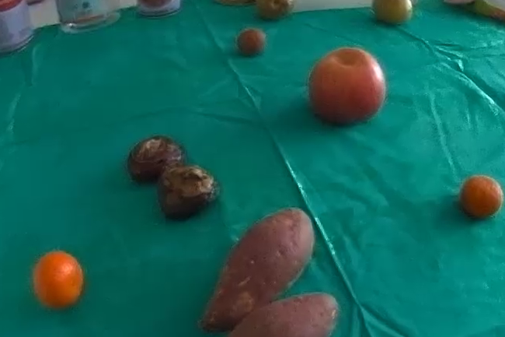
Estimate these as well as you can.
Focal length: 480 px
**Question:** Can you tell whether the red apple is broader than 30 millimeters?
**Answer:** Yes

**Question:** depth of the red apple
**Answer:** About 377 millimeters

